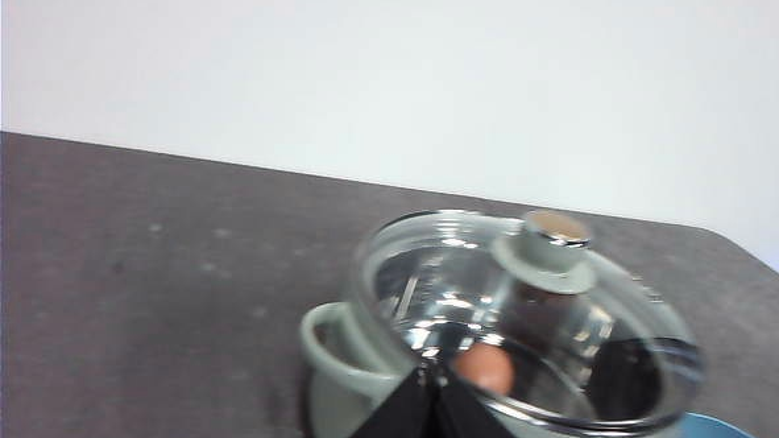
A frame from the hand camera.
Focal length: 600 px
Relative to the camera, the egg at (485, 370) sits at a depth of 407 mm.
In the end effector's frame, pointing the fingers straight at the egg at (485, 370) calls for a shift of 37 mm right and 141 mm down.
